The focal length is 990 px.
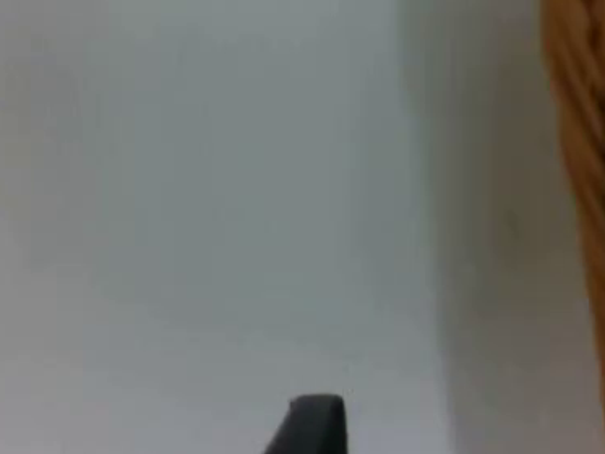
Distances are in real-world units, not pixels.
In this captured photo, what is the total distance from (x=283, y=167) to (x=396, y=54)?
42mm

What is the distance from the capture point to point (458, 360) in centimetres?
24.2

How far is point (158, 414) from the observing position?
0.24 meters

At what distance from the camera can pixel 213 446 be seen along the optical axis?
235 millimetres

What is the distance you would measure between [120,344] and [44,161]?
0.156 ft

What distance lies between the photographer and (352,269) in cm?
24.4

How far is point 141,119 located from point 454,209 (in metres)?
0.08

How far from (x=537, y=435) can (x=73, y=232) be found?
0.12 meters

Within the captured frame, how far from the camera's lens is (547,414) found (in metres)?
0.24

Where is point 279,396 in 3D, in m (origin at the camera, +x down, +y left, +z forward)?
(0.040, 0.005, 0.238)

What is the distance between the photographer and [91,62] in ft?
0.81

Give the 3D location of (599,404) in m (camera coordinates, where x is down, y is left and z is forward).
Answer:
(0.044, -0.073, 0.243)

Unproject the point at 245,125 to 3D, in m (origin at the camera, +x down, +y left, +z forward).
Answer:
(-0.025, 0.014, 0.247)

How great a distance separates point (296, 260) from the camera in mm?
243

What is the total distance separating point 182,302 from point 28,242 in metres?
0.04

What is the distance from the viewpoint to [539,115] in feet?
0.83

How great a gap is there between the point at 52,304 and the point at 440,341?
9.2 centimetres

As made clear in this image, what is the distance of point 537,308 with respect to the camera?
24.5 centimetres
